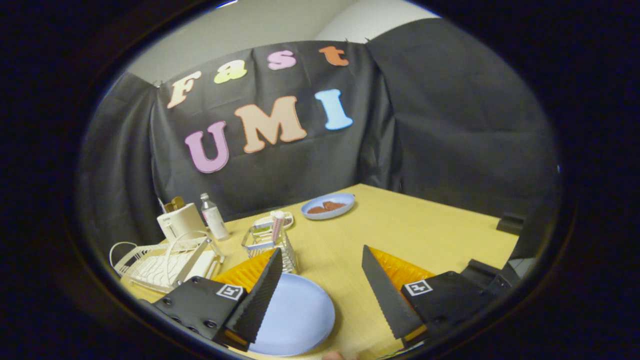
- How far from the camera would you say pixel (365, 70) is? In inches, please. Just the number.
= 31.9
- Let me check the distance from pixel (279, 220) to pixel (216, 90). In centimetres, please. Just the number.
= 118.8
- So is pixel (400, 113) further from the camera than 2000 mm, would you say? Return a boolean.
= False
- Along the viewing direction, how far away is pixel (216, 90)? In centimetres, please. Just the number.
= 74.3
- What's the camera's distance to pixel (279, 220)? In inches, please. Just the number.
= 8.2
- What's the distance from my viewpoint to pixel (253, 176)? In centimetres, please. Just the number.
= 87.9
